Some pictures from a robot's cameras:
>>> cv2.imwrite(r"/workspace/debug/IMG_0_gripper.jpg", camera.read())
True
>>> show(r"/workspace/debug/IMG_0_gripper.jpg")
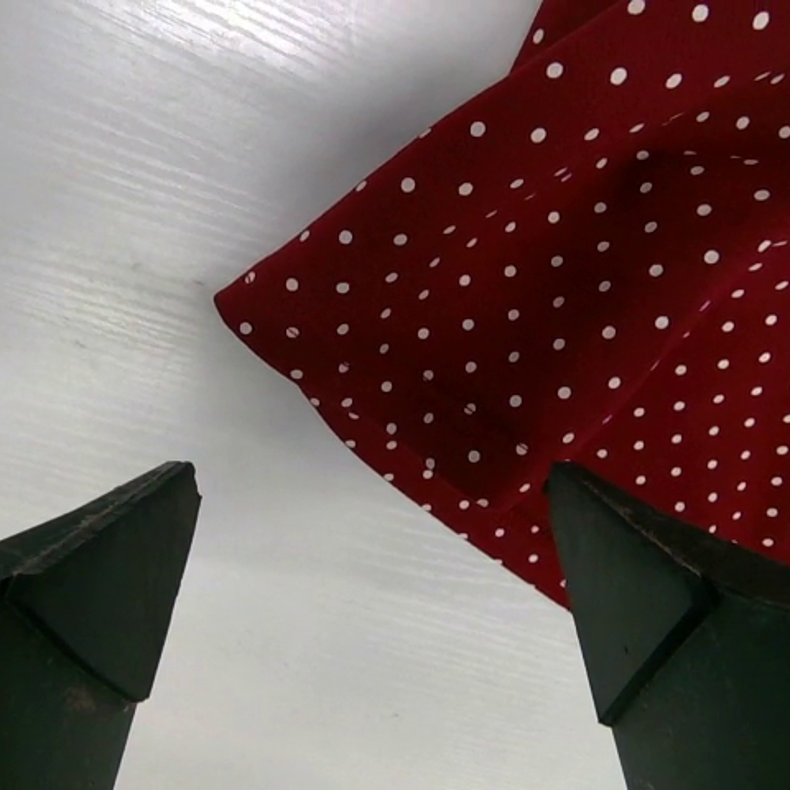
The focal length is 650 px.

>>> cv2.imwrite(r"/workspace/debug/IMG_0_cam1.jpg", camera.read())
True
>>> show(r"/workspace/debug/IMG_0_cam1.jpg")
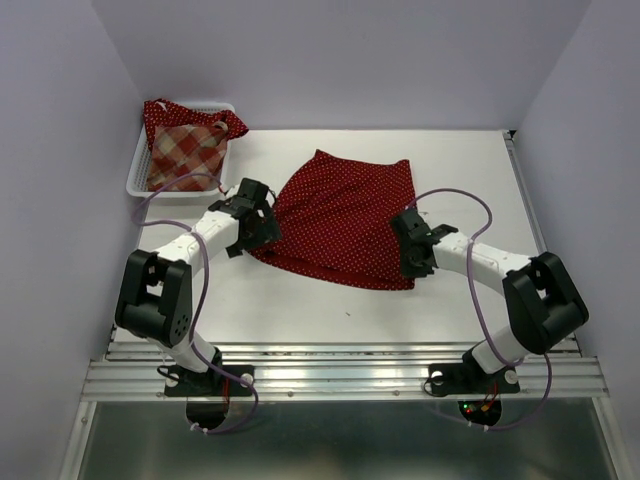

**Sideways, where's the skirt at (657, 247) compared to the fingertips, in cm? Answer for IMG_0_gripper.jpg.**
7.3 cm to the right

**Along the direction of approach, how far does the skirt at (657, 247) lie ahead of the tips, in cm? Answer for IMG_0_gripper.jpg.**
around 5.3 cm

